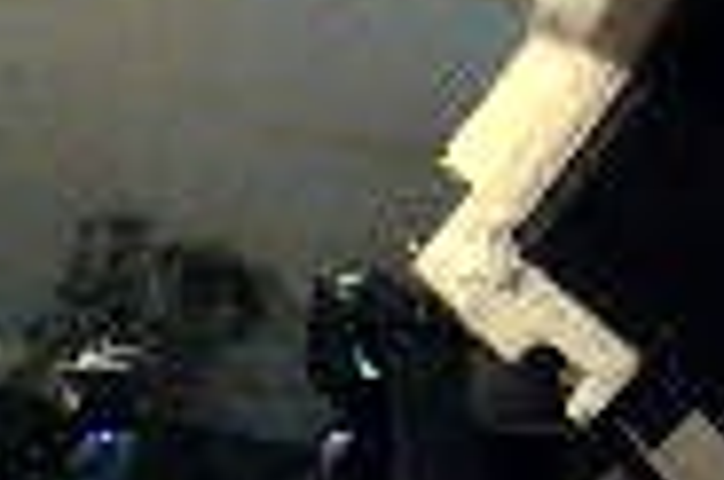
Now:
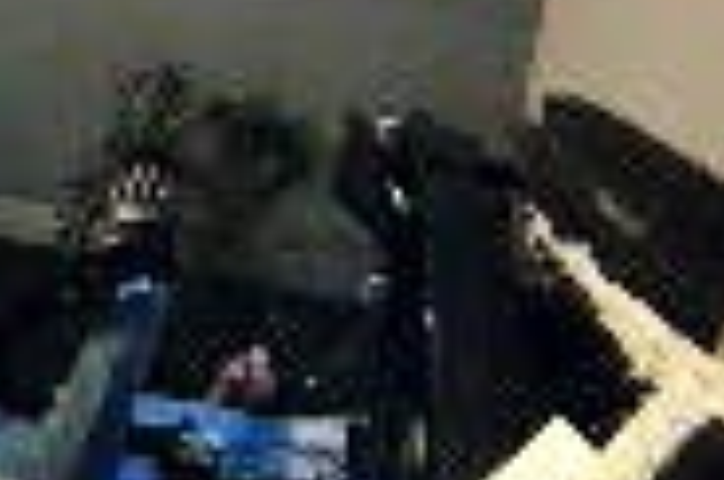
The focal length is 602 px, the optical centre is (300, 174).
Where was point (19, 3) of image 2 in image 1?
out of view
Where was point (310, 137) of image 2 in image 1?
[265, 284]
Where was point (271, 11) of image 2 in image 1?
[230, 158]
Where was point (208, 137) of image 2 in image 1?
[161, 281]
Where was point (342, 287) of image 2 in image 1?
[294, 433]
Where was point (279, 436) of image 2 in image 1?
out of view
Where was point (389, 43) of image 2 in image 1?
[345, 191]
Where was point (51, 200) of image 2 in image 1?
out of view
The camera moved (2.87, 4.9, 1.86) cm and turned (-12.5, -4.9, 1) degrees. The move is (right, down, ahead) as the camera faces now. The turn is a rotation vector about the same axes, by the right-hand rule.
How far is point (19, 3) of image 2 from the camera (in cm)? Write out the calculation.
Same point in image 1: out of view, so can't triangulate
Depth by eye ~ 204.1 cm
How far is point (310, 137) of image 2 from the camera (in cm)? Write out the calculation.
Same point in image 1: (265, 284)
Lens distortion: small
Corrected for the turn = (265, 284) rotated by (12.5, 4.9, -1) degrees = (318, 151)
Disparity in y = 151 - 137 = 14 px
Pixels from centre = 151 - 174 = -23 px
Depth = (focal length * move down - pixels from centre * move ahead) / disparity = (602 * 4.9 - (-23) * 1.86) / 14 = (2949.8 - (-42.78)) / 14 = 2992.58 / 14 = 213.8 cm
